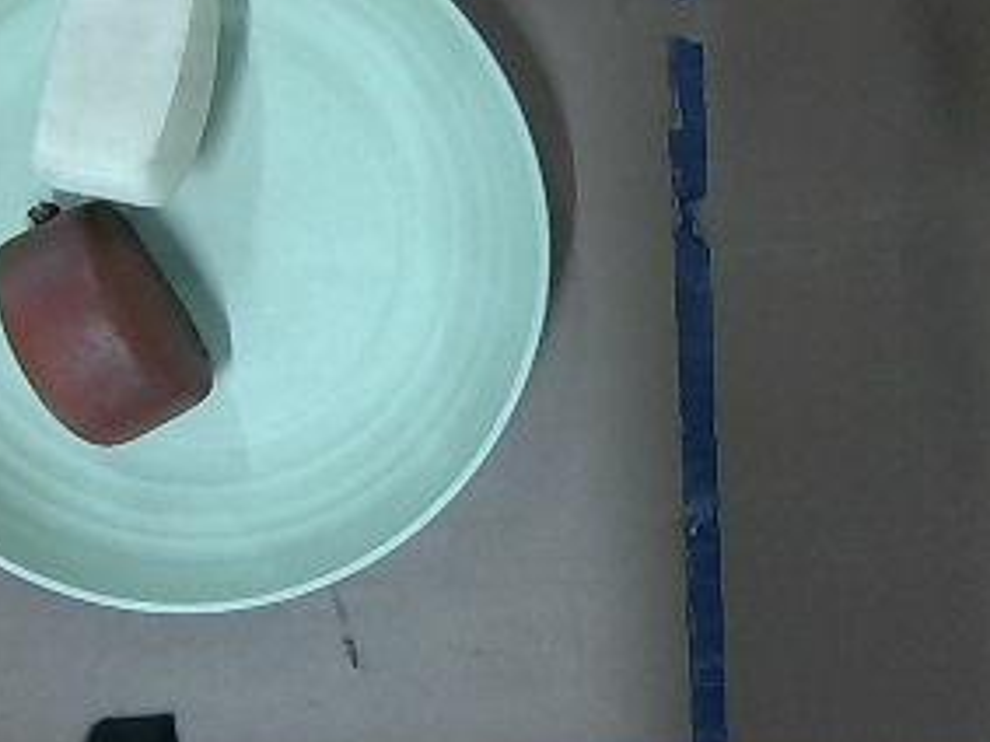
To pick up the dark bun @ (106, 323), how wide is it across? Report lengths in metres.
0.043 metres

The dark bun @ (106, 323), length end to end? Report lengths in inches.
2.5 inches

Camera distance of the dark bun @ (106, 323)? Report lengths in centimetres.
41.9 centimetres

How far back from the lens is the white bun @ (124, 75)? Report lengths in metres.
0.413 metres

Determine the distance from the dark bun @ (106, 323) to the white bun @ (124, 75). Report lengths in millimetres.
64 millimetres

